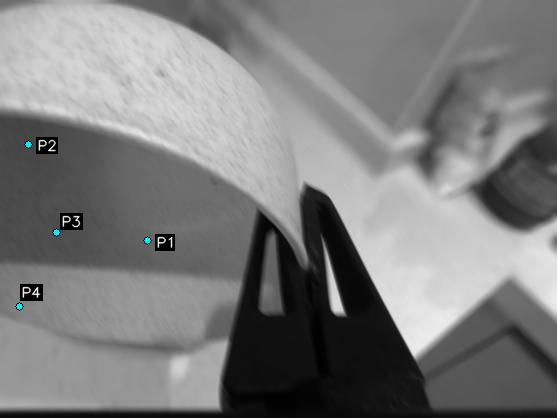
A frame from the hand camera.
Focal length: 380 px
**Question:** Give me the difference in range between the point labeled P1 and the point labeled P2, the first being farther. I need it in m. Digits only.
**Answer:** 0.040

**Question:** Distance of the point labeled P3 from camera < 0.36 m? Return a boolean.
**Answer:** true

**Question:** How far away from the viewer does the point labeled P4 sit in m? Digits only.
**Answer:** 0.155

